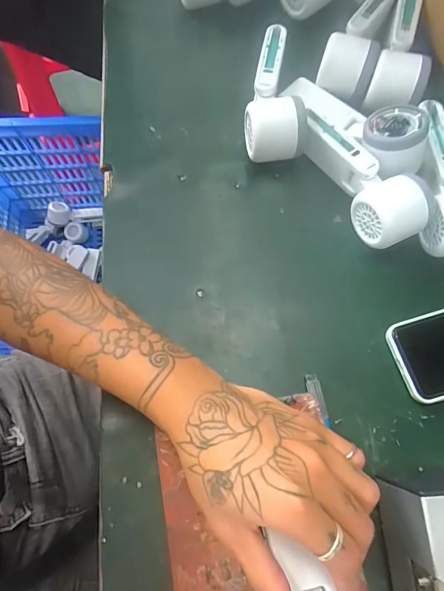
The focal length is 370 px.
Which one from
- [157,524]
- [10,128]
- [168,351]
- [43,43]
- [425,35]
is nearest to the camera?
[168,351]

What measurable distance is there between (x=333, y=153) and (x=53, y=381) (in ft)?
1.397

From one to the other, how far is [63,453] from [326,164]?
0.458 m

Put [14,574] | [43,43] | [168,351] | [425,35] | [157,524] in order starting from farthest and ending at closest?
1. [43,43]
2. [425,35]
3. [14,574]
4. [157,524]
5. [168,351]

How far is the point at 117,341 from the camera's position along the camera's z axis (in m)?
0.263

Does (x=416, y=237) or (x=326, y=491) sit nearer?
(x=326, y=491)

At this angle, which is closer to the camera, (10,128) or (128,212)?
(128,212)

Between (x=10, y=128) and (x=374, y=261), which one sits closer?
(x=374, y=261)

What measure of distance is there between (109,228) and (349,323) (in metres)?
0.254

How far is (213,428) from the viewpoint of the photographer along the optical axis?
0.236 meters

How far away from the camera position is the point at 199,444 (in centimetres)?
23.4

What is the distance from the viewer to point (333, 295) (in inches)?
14.48

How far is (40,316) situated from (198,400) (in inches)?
5.13

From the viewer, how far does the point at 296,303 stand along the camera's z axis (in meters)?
0.368

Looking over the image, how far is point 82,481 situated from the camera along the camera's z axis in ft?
1.508

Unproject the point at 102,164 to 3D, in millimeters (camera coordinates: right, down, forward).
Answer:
(-128, -141, 397)

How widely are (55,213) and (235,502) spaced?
1052 mm

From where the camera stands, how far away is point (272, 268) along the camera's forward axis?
0.379m

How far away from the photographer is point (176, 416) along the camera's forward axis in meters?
0.244

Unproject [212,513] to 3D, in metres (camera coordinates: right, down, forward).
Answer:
(-0.006, 0.133, 0.226)

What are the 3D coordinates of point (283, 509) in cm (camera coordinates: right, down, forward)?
(3.4, 11.7, 20.2)

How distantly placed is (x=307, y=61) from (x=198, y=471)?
592 millimetres

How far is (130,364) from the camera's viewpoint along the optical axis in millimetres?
255
